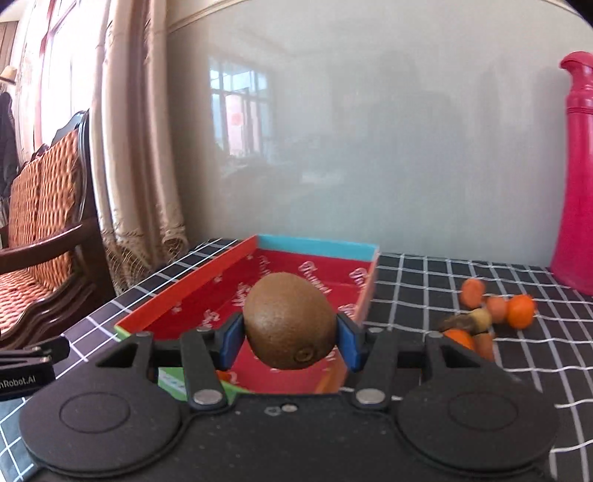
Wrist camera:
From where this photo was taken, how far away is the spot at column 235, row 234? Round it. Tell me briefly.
Depth: 61 centimeters.
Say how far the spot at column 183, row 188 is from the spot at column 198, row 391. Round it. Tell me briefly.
About 64 centimeters apart.
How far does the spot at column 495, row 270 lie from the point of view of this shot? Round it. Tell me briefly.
Estimated at 35 centimeters.
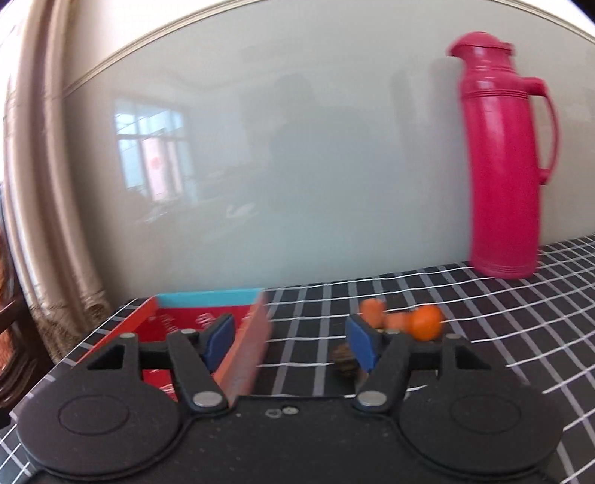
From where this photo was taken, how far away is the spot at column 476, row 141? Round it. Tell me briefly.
Depth: 33 centimeters.
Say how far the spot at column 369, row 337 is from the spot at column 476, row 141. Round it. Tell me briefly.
About 39 centimeters apart.
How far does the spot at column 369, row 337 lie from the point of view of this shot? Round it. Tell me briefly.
Estimated at 9 centimeters.
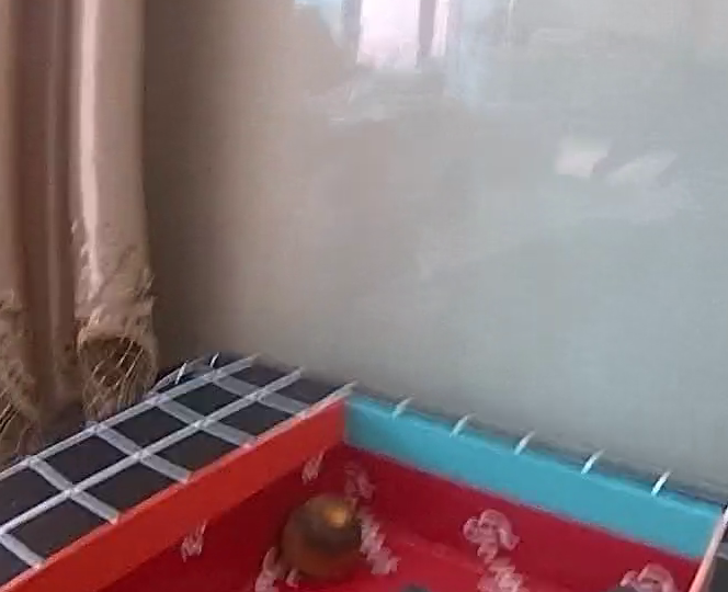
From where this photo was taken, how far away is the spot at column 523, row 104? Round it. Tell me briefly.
Depth: 45 centimeters.
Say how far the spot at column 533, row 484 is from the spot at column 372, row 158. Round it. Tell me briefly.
About 28 centimeters apart.
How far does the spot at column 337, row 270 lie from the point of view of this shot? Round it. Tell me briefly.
Estimated at 55 centimeters.
